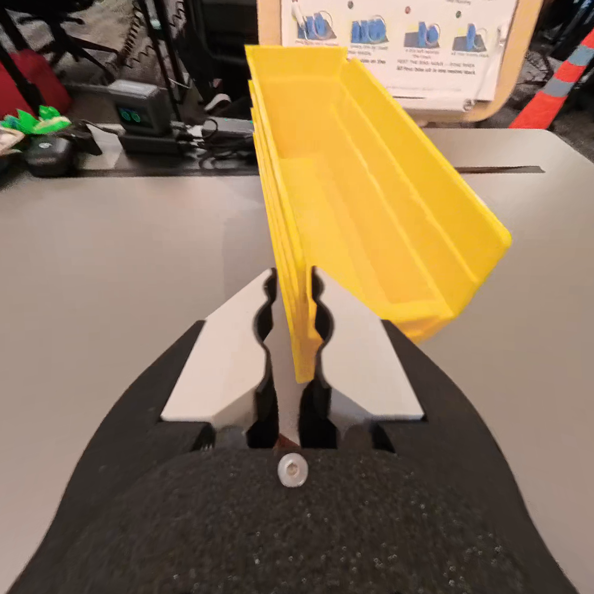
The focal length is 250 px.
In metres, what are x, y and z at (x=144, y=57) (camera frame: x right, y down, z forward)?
(-1.423, -2.238, 2.327)

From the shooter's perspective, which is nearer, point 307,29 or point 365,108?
point 365,108

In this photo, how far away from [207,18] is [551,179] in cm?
159.7

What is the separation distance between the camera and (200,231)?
1.178 feet

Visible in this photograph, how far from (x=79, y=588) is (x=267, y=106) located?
0.365m

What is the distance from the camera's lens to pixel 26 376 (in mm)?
242

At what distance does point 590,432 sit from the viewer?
9.55 inches

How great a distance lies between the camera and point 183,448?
57 mm

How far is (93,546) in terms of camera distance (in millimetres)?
40

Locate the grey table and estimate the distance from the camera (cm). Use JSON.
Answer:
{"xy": [128, 257], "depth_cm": 32.7}

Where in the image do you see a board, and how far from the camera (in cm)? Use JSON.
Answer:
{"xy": [395, 41], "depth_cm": 30.0}

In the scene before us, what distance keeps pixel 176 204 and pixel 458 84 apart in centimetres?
42.2

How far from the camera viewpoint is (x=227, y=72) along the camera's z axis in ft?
5.014

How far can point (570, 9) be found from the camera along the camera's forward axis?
3.273m

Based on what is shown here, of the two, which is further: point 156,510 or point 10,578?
point 10,578

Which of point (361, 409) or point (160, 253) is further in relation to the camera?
point (160, 253)

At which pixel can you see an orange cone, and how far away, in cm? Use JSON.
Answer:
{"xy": [553, 96], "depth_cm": 130.1}

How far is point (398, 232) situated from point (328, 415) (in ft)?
0.553

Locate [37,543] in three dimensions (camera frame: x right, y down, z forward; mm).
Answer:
(-190, 180, 182)

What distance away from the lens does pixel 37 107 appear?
679 mm
